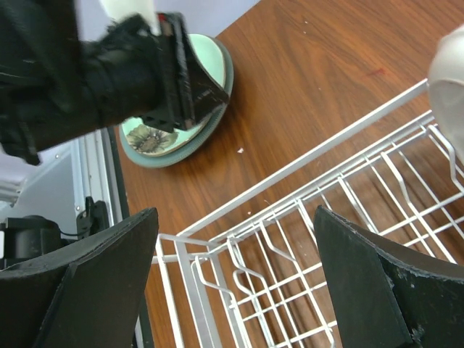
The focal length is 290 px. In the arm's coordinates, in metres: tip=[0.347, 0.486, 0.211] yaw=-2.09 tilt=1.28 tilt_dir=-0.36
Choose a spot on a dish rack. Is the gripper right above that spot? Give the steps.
Dish rack: pixel (259, 264)
Where the gripper would land: (318, 251)
Offset right in the image ≈ -0.069 m
Offset up in the image ≈ -0.012 m
Image right, in the arm's axes = (cos(yaw), sin(yaw)) = (cos(-2.09), sin(-2.09)) = (-0.496, -0.868)
Image up, in the arm's axes = (-sin(yaw), cos(yaw)) = (0.868, -0.496)
Move = offset right · image right + offset up · image up = -0.069 · (-0.496, -0.868) + (-0.012) · (0.868, -0.496) = (0.024, 0.066) m
Target = tip + move = (0.347, 0.486) + (0.024, 0.066) = (0.371, 0.552) m
Distance to move = √(0.024² + 0.066²) = 0.070 m
Lined up (within 0.02 m)? 0.070 ≥ 0.02, so no
